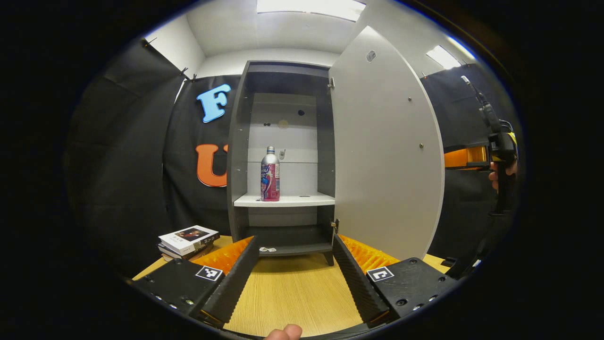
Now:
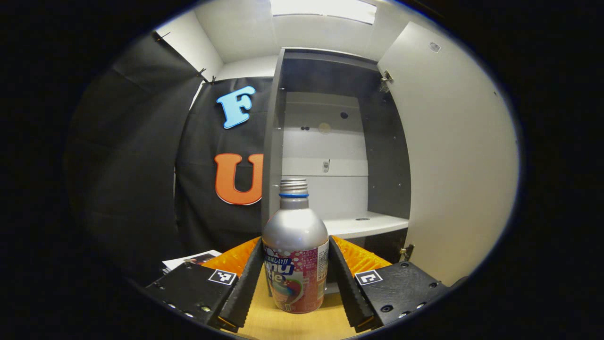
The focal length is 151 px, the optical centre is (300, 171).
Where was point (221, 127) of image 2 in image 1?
[201, 121]
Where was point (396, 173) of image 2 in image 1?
[331, 162]
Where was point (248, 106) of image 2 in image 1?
[224, 102]
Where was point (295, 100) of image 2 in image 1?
[261, 100]
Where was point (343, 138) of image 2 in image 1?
[298, 131]
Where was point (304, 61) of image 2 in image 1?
[264, 73]
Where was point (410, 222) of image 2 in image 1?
[336, 200]
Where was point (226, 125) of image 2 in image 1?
[205, 120]
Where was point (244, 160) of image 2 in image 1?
[219, 150]
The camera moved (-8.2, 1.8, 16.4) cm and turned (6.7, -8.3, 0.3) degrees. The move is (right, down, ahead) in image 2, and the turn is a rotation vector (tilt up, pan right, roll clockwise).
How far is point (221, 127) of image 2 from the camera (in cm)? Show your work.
Same point in image 1: (201, 121)
Lens distortion: too large to triangulate
Estimated depth ≈ 73.9 cm
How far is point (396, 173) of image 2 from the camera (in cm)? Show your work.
Same point in image 1: (331, 162)
Lens distortion: too large to triangulate
Estimated depth ≈ 37.3 cm
